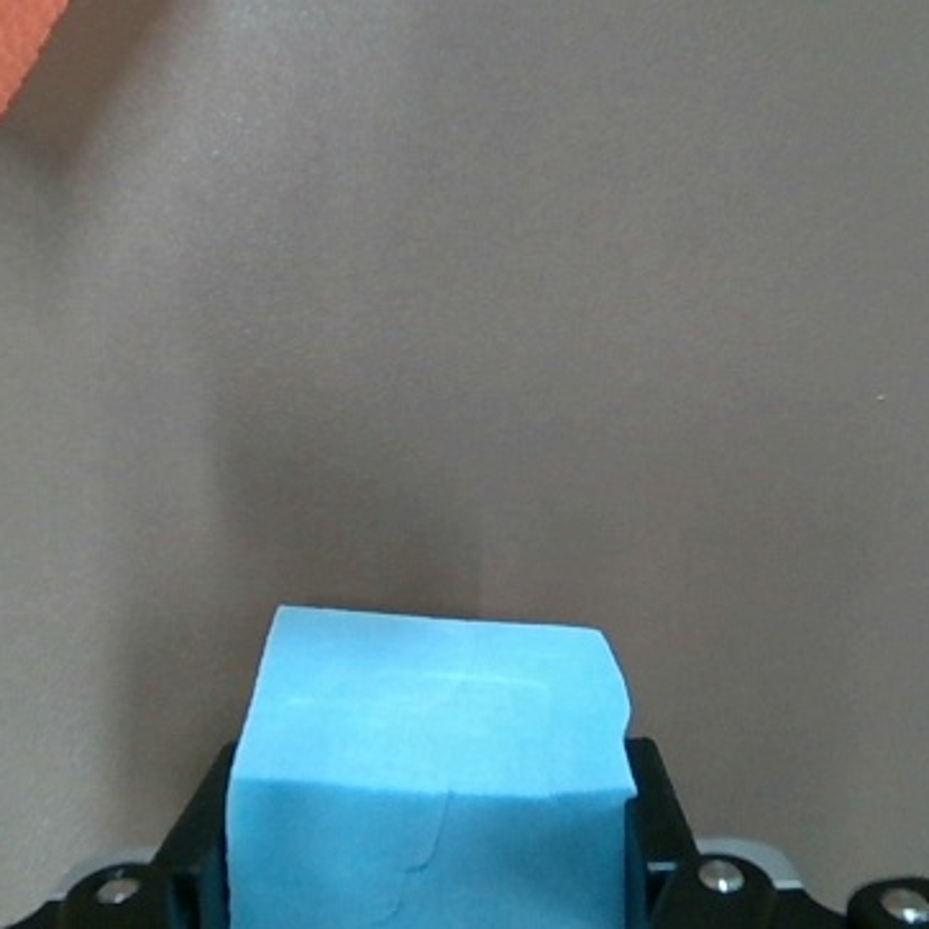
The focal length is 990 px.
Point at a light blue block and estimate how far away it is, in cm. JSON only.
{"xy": [428, 792], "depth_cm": 12.6}
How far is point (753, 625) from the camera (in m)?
0.210
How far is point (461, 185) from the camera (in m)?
0.189
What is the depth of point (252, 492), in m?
0.194
